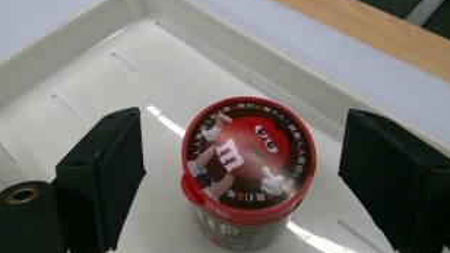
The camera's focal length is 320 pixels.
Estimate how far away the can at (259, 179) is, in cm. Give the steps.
Real size ≈ 6.1 cm
Endpoints: (183, 141), (302, 201)
Apparent size = √((302 − 183)² + (201 − 141)²) = 133 px
Depth = focal length × real size / apparent size = 320 × 6.1 / 133 = 14.7 cm
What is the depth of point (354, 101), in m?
0.22
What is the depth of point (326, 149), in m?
0.23
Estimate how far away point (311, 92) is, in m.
0.24
